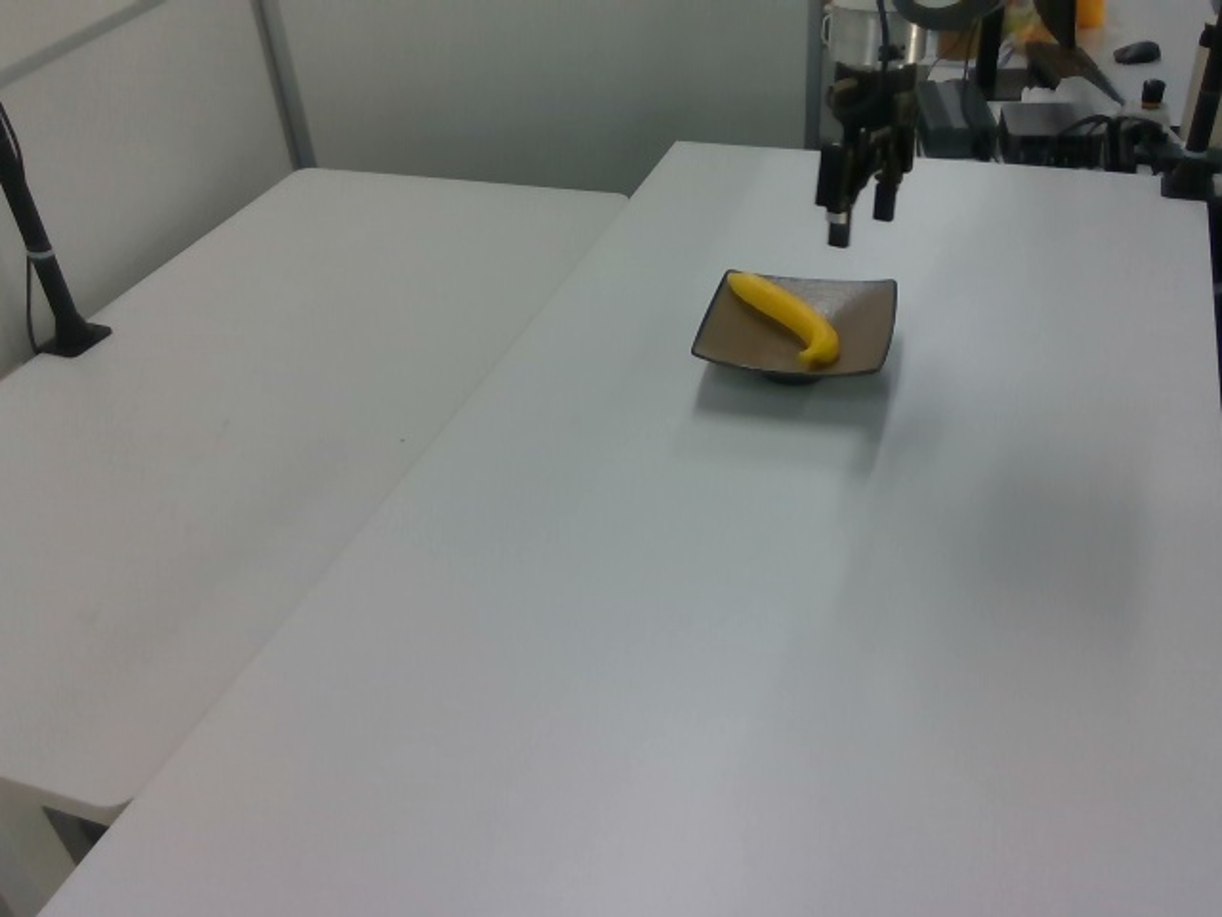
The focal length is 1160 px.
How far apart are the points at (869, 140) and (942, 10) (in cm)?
19.4
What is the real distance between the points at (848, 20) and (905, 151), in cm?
17.6
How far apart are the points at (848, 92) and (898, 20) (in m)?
0.078
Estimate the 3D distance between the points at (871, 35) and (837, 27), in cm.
3.8
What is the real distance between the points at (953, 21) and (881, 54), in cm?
12.1
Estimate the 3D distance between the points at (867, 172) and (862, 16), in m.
0.144
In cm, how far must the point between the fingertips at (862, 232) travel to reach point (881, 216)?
4.4
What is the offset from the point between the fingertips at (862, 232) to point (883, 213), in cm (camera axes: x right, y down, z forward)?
2.7, -2.5, 2.5
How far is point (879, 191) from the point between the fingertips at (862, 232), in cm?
5.2
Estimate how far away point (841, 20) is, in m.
1.056
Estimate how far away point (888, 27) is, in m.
1.036
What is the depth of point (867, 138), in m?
1.104
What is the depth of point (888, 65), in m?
1.053
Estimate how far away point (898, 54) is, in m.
1.040
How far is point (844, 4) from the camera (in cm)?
104.6
